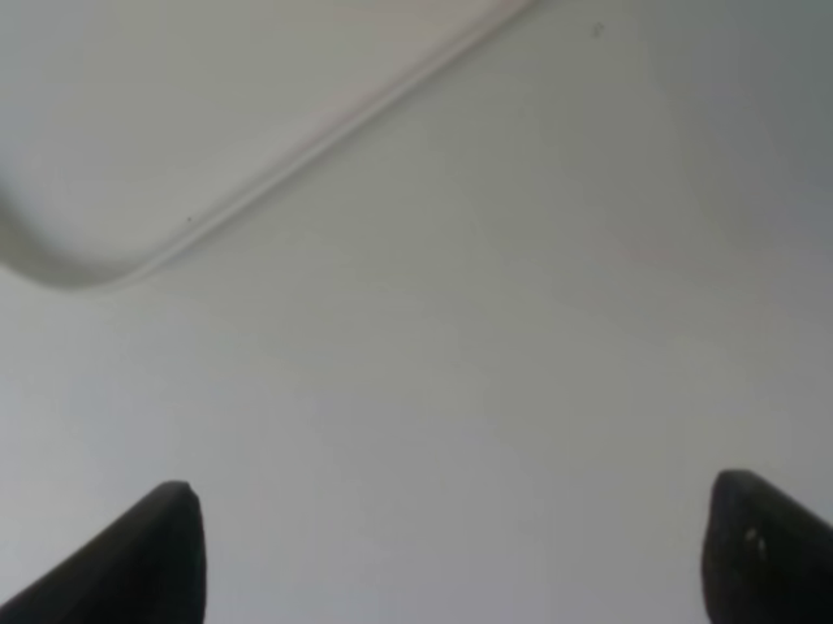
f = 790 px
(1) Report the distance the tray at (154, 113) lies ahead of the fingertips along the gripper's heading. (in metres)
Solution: About 0.14 m.
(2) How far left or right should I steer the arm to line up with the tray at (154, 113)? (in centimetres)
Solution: Looks like 8 cm left.
